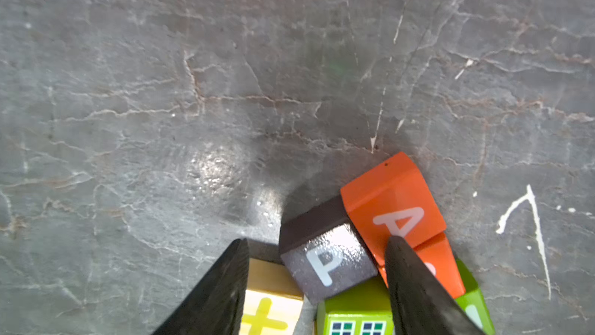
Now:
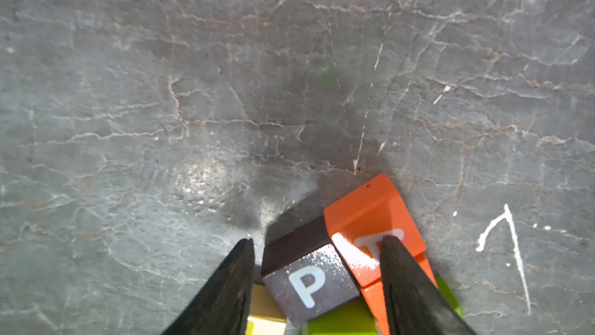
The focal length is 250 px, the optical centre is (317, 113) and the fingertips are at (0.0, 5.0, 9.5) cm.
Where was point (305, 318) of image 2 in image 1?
[322, 295]
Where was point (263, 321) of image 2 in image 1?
[280, 298]
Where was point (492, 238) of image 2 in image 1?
[513, 220]
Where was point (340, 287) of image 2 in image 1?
[358, 266]
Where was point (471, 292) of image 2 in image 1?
[490, 275]
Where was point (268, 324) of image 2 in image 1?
[286, 301]
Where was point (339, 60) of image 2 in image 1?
[357, 34]
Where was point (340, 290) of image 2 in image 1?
[358, 268]
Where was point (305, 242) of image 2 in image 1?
[322, 220]
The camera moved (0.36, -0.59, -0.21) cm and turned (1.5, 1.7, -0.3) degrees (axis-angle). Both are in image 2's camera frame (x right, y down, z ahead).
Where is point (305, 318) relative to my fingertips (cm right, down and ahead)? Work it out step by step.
Match in image 1: (322, 295)
Lens distortion: small, but non-square pixels can throw off triangulation
Depth by eye ~ 10.2 cm
Right of the camera ~ -0.5 cm
Down from the camera ~ 7.8 cm
Offset = (right, down, depth) - fingertips = (-0.5, 7.8, 10.2) - (0.0, 5.0, 9.5) = (-0.5, 2.8, 0.7) cm
Between the fingers? no
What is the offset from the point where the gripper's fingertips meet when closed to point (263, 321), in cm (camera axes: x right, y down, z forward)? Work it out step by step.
Match in image 1: (280, 298)
Lens distortion: small, but non-square pixels can throw off triangulation
Depth by eye ~ 10.0 cm
Right of the camera ~ -2.2 cm
Down from the camera ~ 7.8 cm
Offset = (right, down, depth) - fingertips = (-2.2, 7.8, 10.0) - (0.0, 5.0, 9.5) = (-2.2, 2.8, 0.5) cm
Between the fingers? no
